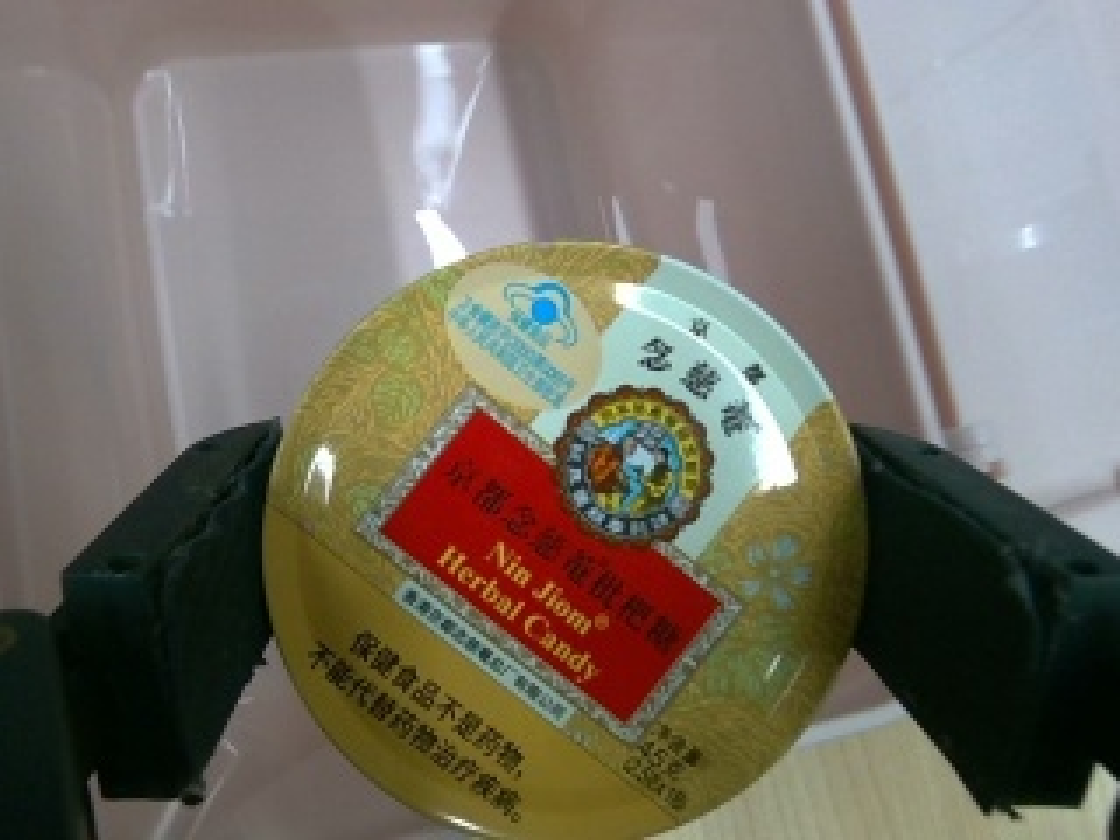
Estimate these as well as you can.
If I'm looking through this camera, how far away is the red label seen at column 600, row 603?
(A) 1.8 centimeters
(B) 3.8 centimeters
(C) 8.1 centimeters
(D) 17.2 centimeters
(C) 8.1 centimeters
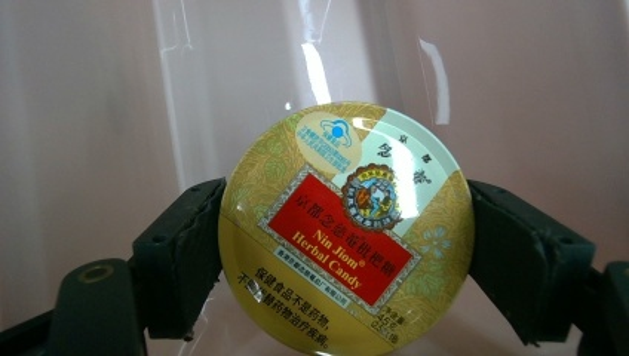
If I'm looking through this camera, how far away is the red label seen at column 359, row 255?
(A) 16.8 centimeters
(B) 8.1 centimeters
(B) 8.1 centimeters
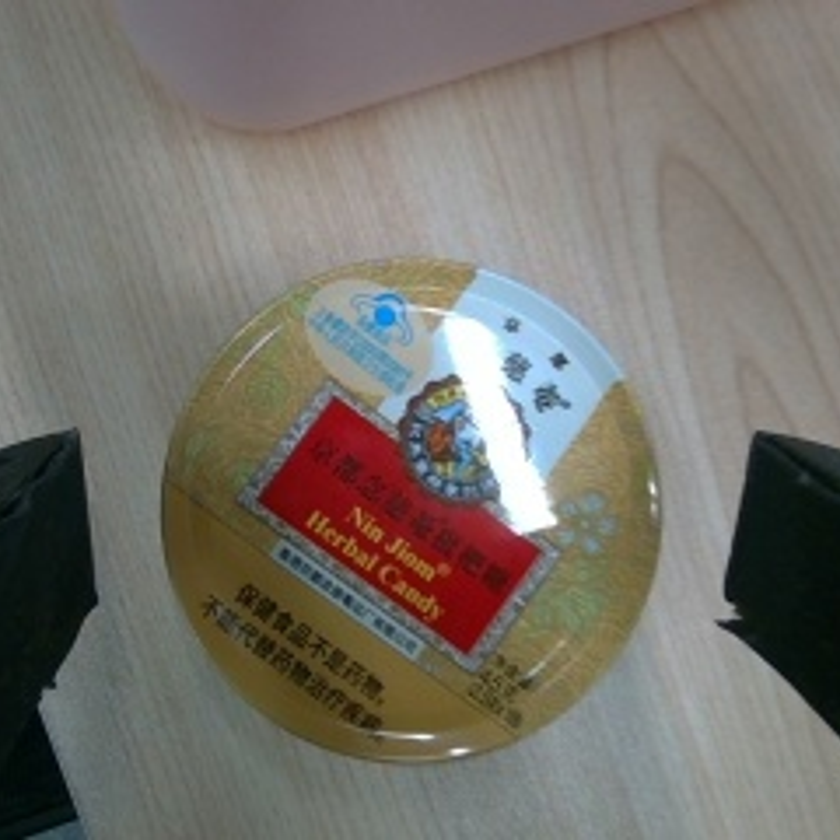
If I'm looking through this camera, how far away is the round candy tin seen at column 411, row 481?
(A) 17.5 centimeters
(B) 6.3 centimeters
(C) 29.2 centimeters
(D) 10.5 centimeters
(D) 10.5 centimeters
